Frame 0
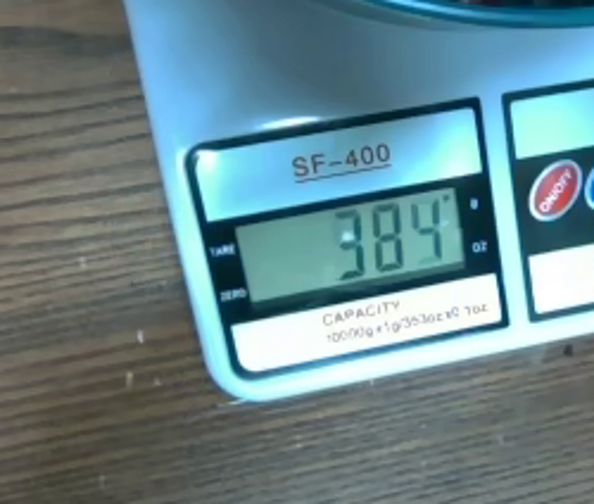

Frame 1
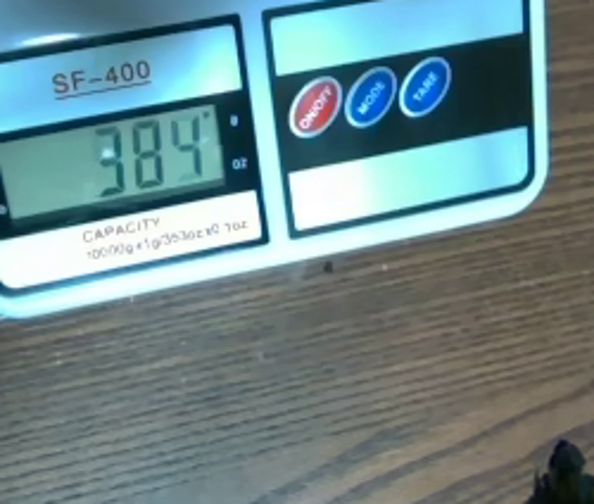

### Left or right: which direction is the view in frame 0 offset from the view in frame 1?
left

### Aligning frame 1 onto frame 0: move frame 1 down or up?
down

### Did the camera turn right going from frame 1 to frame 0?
no

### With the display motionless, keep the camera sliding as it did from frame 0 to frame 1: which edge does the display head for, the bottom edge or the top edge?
the top edge

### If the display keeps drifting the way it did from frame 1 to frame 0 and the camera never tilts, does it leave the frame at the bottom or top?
bottom

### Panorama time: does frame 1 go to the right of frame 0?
yes

